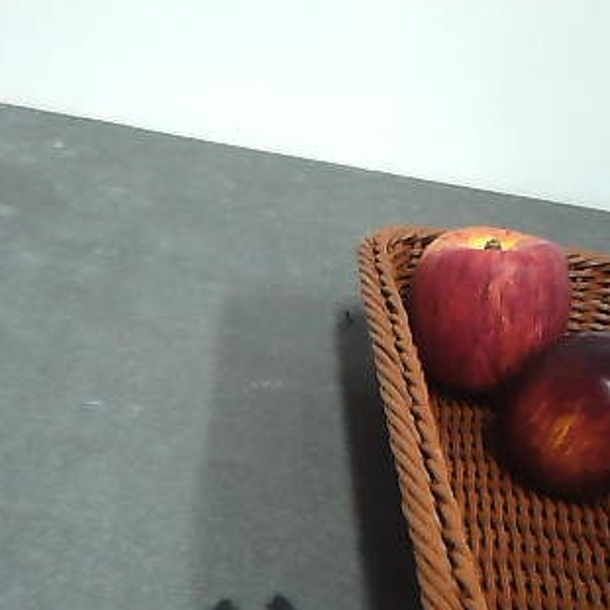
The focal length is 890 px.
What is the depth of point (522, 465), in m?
0.34
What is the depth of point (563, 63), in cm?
66.3
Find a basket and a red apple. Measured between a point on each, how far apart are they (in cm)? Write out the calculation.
Basket: at (534, 601), depth ≈ 29.6 cm
Red apple: at (489, 297), depth ≈ 36.6 cm
Gap in the image plane ≈ 11.0 cm
Depth gap = 36.6 - 29.6 = 7.0 cm
Total distance = √(gap in the image plane² + depth gap²) = √(11.0² + 7.0²) = 13.0 cm
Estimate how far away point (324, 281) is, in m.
0.51
